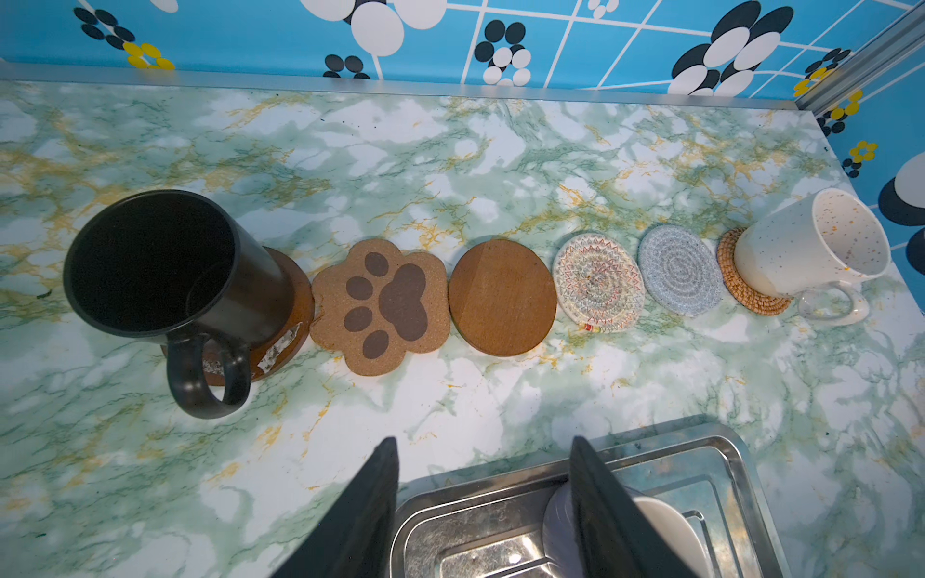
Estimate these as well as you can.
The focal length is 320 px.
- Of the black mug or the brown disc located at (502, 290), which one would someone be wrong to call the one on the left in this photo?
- the brown disc
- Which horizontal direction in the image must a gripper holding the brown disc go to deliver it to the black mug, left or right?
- left
